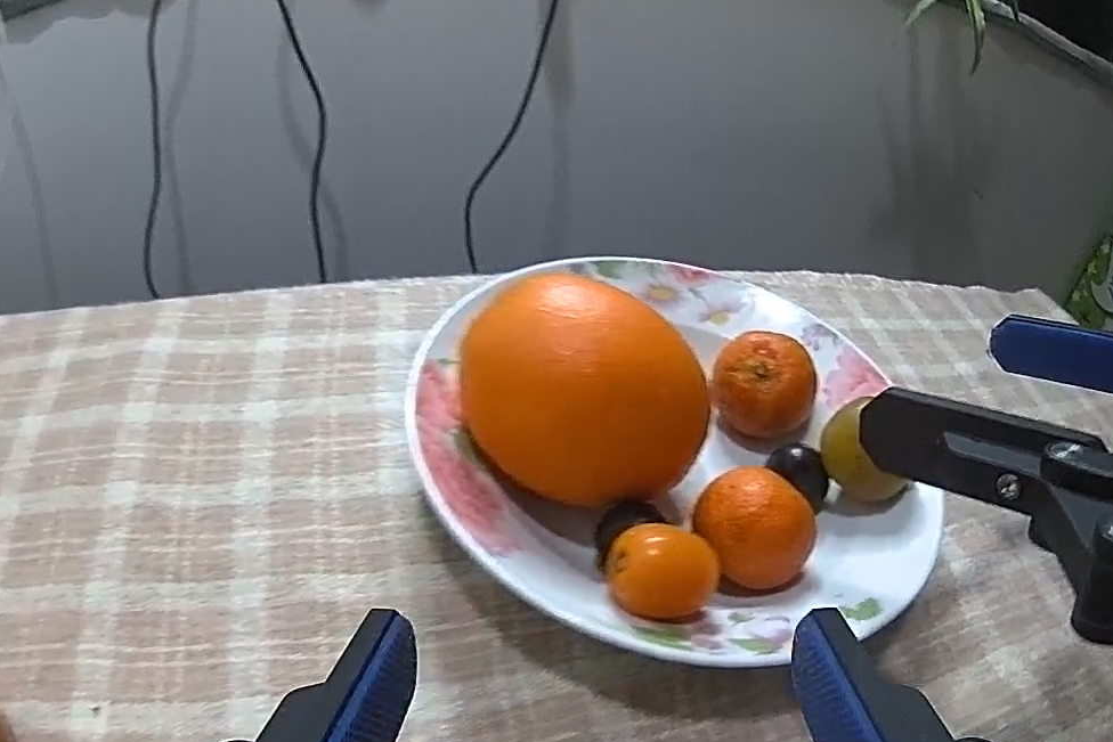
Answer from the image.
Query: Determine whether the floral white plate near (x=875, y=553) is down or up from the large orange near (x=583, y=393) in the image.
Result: down
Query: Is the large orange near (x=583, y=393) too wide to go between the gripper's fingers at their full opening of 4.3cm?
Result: yes
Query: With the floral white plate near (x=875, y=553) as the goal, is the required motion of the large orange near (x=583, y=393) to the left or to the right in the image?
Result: right
